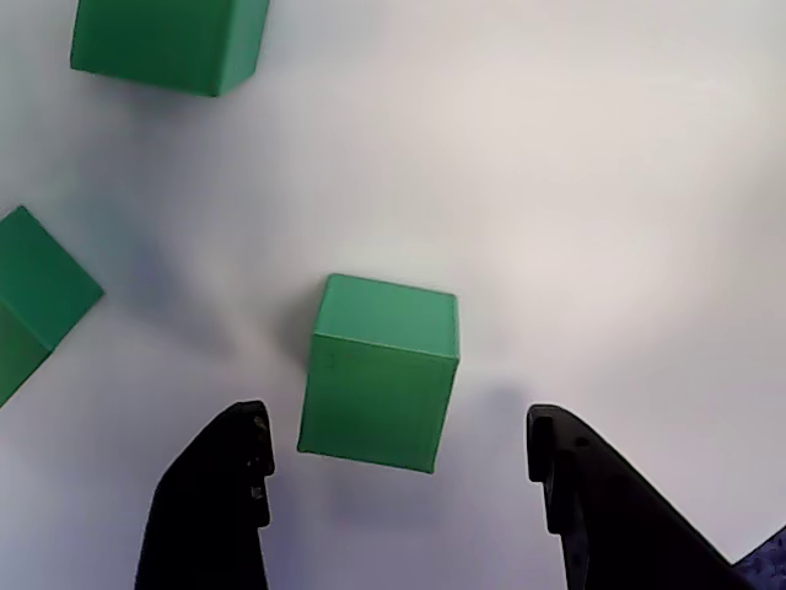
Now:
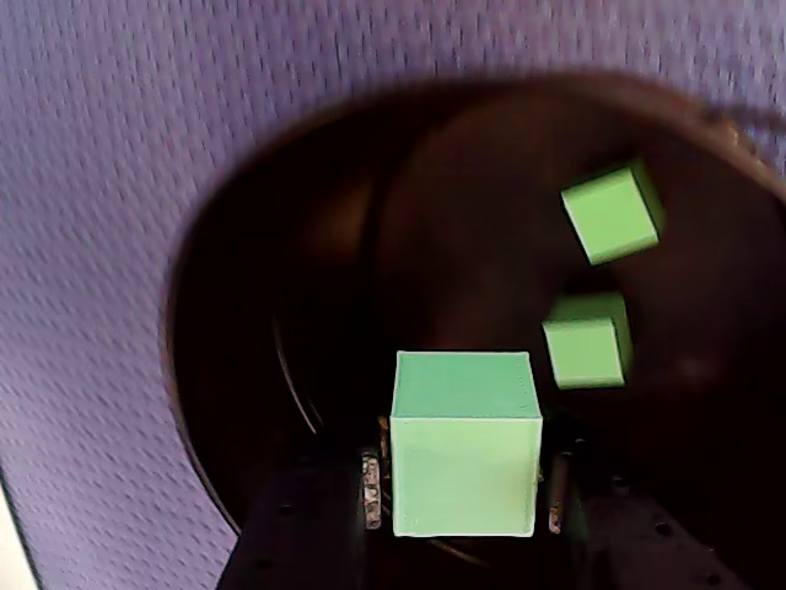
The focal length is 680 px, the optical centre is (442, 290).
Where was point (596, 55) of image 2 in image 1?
out of view
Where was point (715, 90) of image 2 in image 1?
out of view
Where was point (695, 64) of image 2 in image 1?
out of view
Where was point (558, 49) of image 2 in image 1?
out of view
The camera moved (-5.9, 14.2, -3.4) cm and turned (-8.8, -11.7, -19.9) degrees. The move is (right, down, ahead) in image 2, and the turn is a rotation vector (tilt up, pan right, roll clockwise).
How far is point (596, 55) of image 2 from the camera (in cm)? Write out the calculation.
In image 1: out of view, so can't triangulate
Estimated depth ≈ 20.2 cm
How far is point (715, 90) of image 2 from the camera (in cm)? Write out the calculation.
In image 1: out of view, so can't triangulate
Estimated depth ≈ 19.2 cm
